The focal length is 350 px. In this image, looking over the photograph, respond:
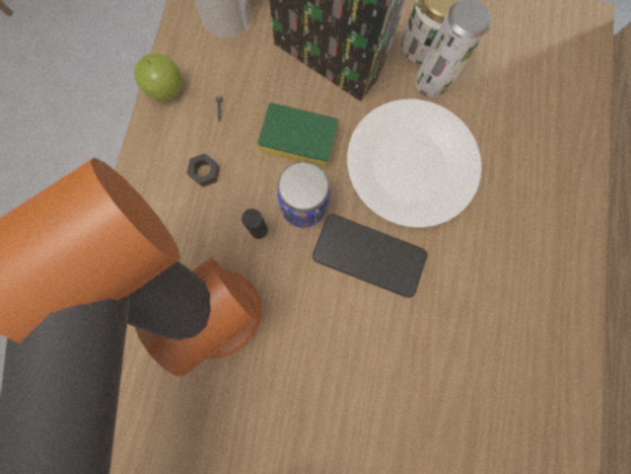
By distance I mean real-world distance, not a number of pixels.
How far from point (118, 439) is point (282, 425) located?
0.206m

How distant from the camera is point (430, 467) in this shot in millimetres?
450

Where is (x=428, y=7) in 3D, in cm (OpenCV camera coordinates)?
(14.8, -30.0, 46.0)

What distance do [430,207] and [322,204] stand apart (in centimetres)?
17.2

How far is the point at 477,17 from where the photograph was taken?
1.365 ft

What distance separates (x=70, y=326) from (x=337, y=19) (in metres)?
0.417

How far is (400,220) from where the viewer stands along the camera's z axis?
484 millimetres

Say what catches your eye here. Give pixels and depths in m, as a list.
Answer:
- cylinder (254, 223): 0.424 m
- sponge (297, 134): 0.492 m
- can (453, 46): 0.435 m
- nut (199, 163): 0.501 m

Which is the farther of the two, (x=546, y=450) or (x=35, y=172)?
(x=35, y=172)

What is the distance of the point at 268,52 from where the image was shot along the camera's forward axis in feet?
1.799

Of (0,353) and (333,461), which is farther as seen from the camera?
(0,353)

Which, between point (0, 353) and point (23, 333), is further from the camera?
point (0, 353)

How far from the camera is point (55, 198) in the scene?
0.198 m

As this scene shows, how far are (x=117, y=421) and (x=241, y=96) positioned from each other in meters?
0.476

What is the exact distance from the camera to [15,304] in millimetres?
191

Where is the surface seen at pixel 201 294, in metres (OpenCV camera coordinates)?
(-0.104, 0.053, 0.320)

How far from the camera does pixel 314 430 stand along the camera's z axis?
1.487 ft

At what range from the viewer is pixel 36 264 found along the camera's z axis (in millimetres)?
190
